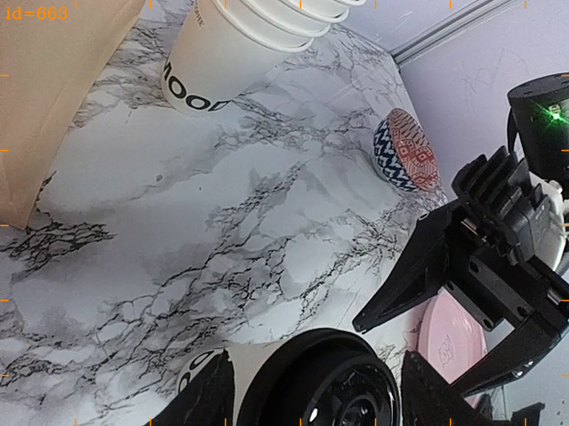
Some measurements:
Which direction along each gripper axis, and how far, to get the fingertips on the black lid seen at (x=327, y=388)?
0.4 cm right / 2.0 cm down / 0.6 cm forward.
